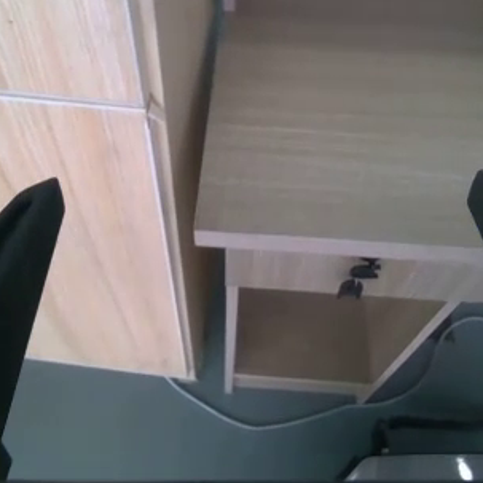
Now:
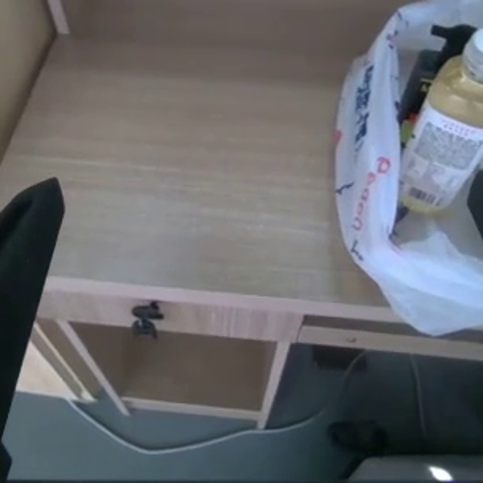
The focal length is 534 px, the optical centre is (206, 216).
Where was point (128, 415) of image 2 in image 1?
[230, 392]
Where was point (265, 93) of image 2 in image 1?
[438, 65]
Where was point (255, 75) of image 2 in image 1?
[425, 48]
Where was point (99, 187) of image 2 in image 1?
[308, 153]
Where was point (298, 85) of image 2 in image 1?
[468, 57]
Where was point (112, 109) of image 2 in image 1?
[298, 81]
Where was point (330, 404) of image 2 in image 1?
[424, 377]
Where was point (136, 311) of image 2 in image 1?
[354, 270]
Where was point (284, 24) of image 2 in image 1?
[437, 0]
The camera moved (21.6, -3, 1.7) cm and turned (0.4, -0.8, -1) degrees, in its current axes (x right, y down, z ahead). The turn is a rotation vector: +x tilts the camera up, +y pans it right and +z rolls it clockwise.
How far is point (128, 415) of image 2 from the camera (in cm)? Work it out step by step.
Same point in image 1: (230, 392)
Lens distortion: small
With the camera's turn undone = (230, 392) rotated by (-0.4, 0.8, 1) degrees = (234, 397)
Parallax in x = 234 - 128 = 106 px
Pixels from centre = 234 - 206 = 28 px
Depth = (focal length · move right - pixels from centre · move ahead) / parallax = (534 · 21.6 - 28 · 1.7) / 106 = (11534.4 - 47.6) / 106 = 11486.8 / 106 = 108.4 cm
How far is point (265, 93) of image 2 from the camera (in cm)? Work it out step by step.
Same point in image 1: (438, 65)
Lens distortion: small
With the camera's turn undone = (438, 65) rotated by (-0.4, 0.8, 1) degrees = (449, 72)
Parallax in x = 449 - 265 = 184 px
Pixels from centre = 449 - 206 = 243 px
Depth = (focal length · move right - pixels from centre · move ahead) / parallax = (534 · 21.6 - 243 · 1.7) / 184 = (11534.4 - 413.1) / 184 = 11121.3 / 184 = 60.4 cm
